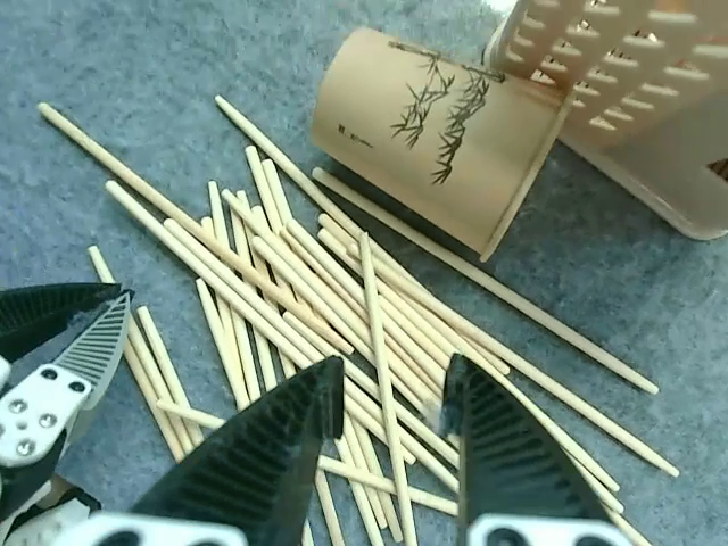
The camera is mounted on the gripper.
Question: please estimate depth for the basket at pixel (627, 101)
A rough figure will do.
Answer: About 185 mm.

Question: Find the depth of the chopsticks at pixel (340, 306). A rough figure will do.
Answer: About 241 mm.

Question: Between the chopsticks at pixel (340, 306) and the basket at pixel (627, 101), how far is it? A rough figure will do.
Answer: About 143 mm.

Question: I'm wondering how far the point at (518, 162) is from the point at (61, 21). A rough figure will do.
Answer: About 232 mm.

